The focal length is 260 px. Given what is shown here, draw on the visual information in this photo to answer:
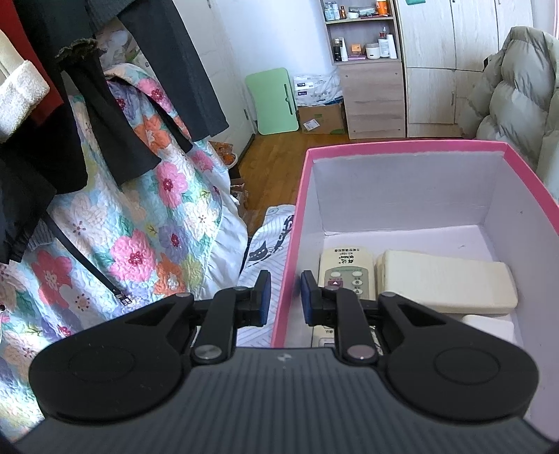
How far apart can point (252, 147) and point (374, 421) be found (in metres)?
2.228

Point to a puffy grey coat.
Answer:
(517,104)

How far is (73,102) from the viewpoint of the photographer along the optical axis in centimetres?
50.9

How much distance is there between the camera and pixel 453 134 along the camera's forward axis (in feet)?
5.234

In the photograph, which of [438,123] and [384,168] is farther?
[438,123]

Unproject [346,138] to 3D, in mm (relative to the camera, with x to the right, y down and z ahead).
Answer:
(494, -594, 1925)

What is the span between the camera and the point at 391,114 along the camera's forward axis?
166.9 cm

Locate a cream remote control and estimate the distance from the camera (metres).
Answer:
(345, 273), 0.229 metres

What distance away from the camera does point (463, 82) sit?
51.03 inches

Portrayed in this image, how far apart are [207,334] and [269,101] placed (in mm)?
2287

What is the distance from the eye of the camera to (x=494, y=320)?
140mm

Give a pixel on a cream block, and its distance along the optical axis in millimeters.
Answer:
[444,279], 179 millimeters

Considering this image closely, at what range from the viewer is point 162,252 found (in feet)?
2.576

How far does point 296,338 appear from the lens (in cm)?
14.2

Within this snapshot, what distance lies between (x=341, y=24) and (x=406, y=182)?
183.9cm

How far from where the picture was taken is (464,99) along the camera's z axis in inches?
54.05

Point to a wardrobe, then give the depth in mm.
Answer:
(454, 52), 1183 mm

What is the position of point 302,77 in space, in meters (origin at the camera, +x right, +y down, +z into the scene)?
(0.156, -1.077, 1.834)

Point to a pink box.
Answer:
(412, 144)

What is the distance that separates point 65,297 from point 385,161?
747mm

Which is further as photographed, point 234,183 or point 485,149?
point 234,183

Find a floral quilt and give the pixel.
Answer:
(146, 224)

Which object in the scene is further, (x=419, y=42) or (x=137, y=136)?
(x=419, y=42)
